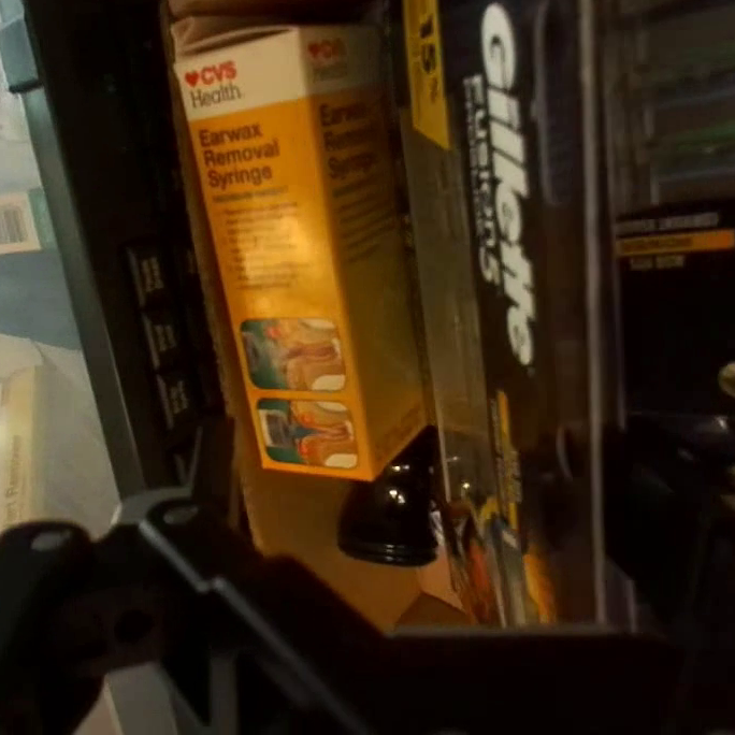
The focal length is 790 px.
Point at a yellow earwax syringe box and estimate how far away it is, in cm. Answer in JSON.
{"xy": [279, 81], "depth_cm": 20.7}
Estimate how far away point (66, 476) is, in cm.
32.6
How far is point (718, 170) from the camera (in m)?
0.20
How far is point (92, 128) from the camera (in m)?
0.22
